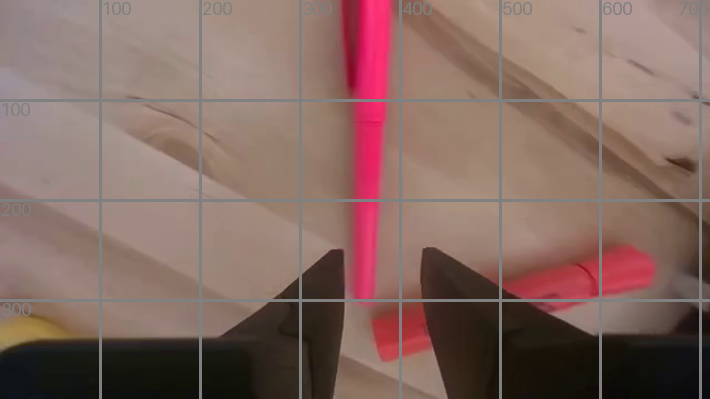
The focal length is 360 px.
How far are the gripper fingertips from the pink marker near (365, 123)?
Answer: 53 mm
